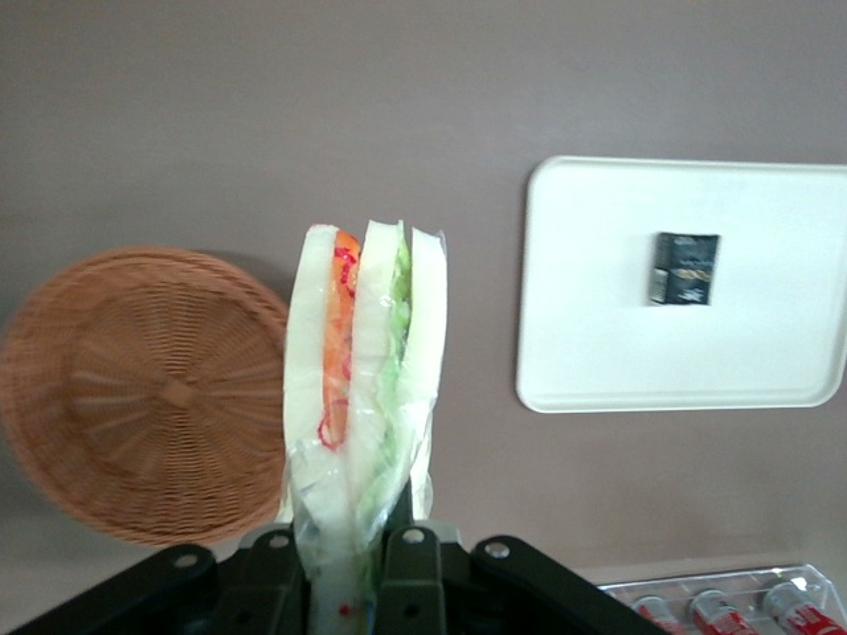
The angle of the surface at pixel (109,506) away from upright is 31°.
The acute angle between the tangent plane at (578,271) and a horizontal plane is 1°.
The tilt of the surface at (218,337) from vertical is 86°.
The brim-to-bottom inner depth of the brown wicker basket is 5 cm.
